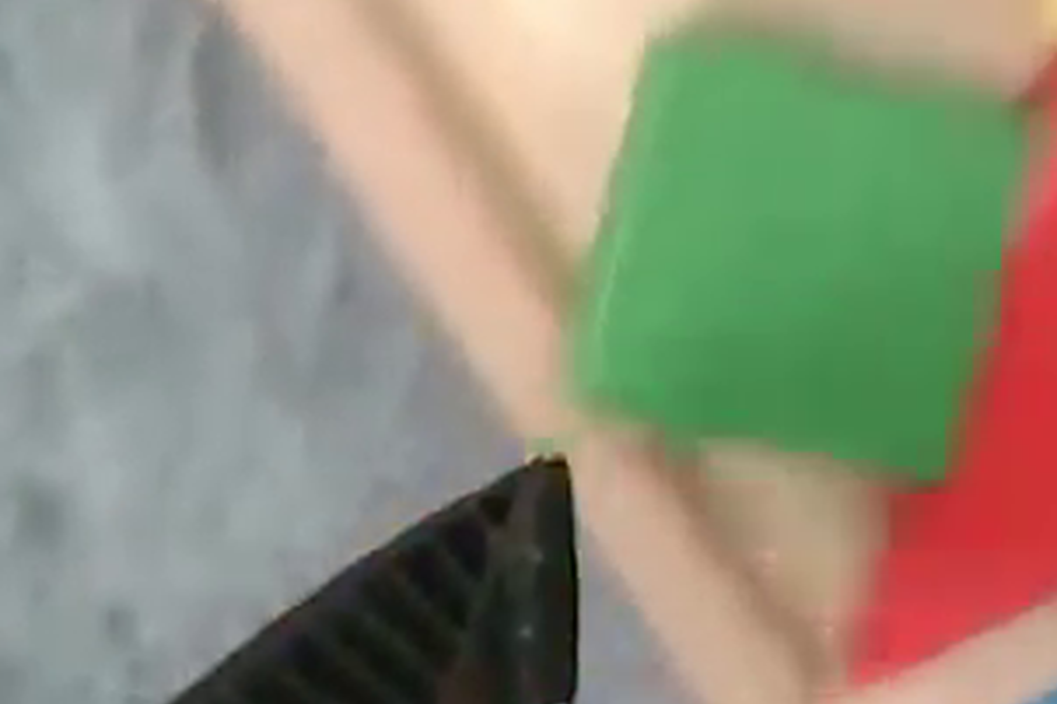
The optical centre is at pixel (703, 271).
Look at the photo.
[request] The camera defines the axes x right, y forward, z up. What's the position of the green square relative to it in inches?
[reply] (0.3, 5.6, 0.1)
